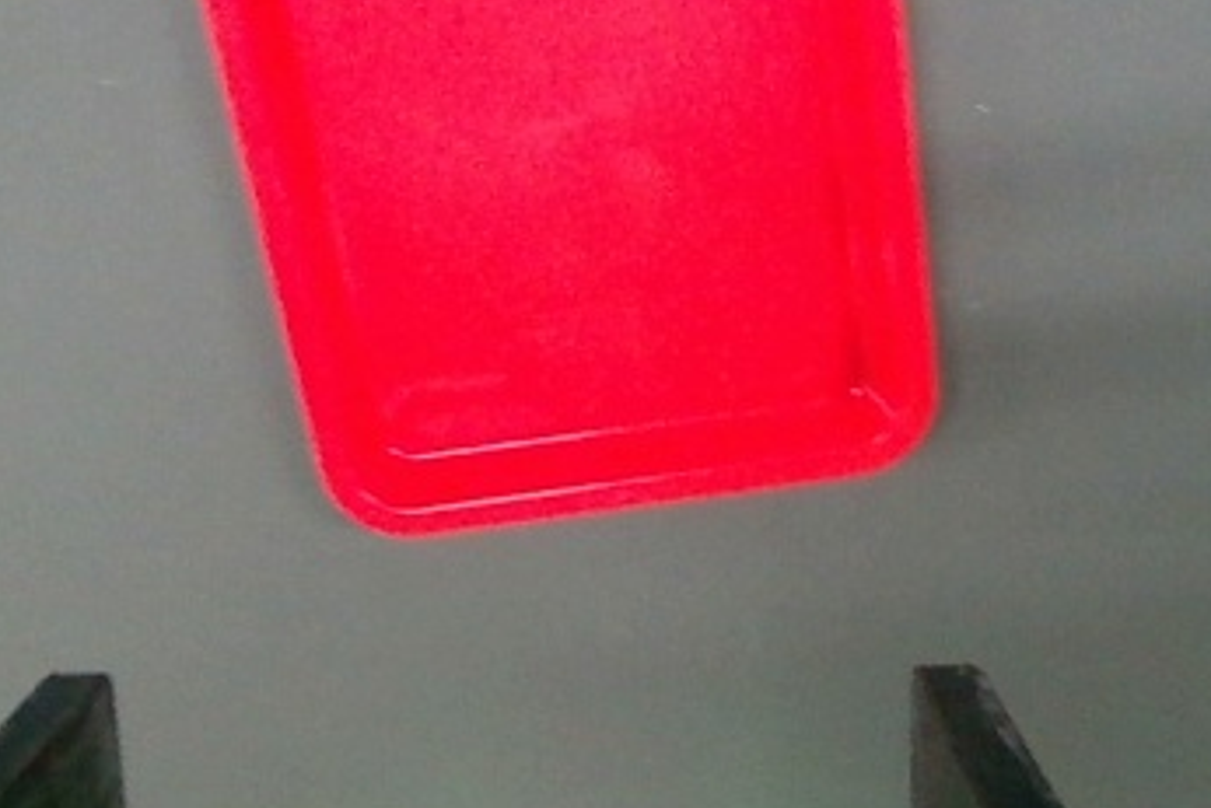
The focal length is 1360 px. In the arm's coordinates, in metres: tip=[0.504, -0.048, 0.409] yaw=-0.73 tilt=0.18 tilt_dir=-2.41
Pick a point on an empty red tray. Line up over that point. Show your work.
Empty red tray: at (558, 92)
Where the gripper would land: (599, 126)
Error right in the picture ≈ -0.017 m
Error up in the picture ≈ 0.014 m
Picture right, in the arm's axes = (cos(yaw), sin(yaw)) = (cos(-0.73), sin(-0.73)) = (0.745, -0.667)
Picture up, in the arm's axes = (-sin(yaw), cos(yaw)) = (0.667, 0.745)
Move = error right × picture right + error up × picture up = -0.017 × (0.745, -0.667) + 0.014 × (0.667, 0.745) = (-0.003, 0.022) m
Target = tip + move = (0.504, -0.048) + (-0.003, 0.022) = (0.501, -0.026) m
Distance to move = √((-0.003)² + 0.022²) = 0.022 m
Lined up already (within 0.02 m)? 0.022 ≥ 0.02, so no
